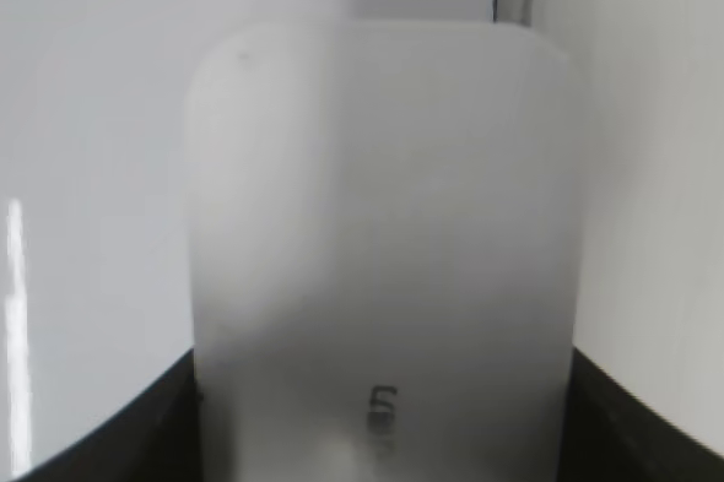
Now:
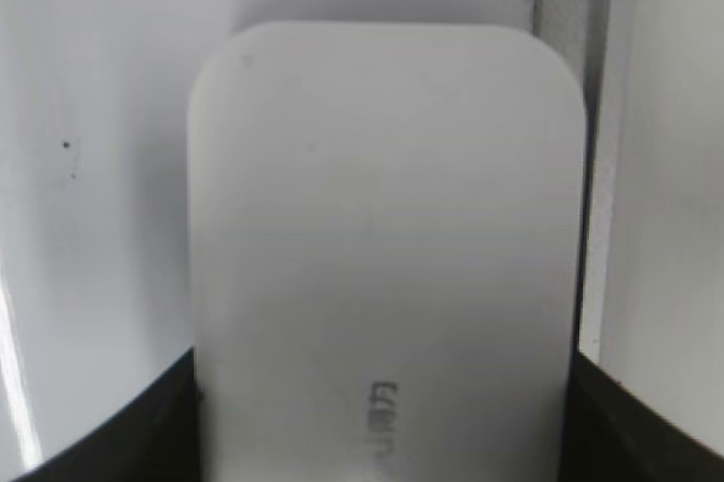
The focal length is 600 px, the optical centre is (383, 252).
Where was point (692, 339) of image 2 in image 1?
[618, 62]
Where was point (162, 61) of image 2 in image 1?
out of view
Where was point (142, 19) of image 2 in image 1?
out of view
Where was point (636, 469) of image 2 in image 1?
on the gripper
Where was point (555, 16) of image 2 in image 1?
out of view
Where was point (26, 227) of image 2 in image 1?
out of view
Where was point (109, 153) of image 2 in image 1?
out of view
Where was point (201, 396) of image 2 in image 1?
on the gripper
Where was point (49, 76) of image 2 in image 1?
out of view
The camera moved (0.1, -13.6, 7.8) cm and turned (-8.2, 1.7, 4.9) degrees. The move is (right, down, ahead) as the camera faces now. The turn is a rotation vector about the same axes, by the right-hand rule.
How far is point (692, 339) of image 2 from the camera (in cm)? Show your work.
In image 1: (618, 62)
Lens distortion: small
With the camera's turn undone = (618, 62) rotated by (8.2, -1.7, -4.9) degrees = (590, -55)
Disparity in y = -55 - 339 = -394 px
Pixels from centre = -55 - 252 = -307 px
Depth = (focal length * move down - pixels from centre * move ahead) / disparity = (600 * (-13.6) - (-307) * 7.8) / (-394) = (-8160 - (-2394.6)) / (-394) = -5765.4 / (-394) = 14.6 cm
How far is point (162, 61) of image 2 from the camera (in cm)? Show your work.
In image 1: out of view, so can't triangulate
Estimated depth ~ 12.8 cm
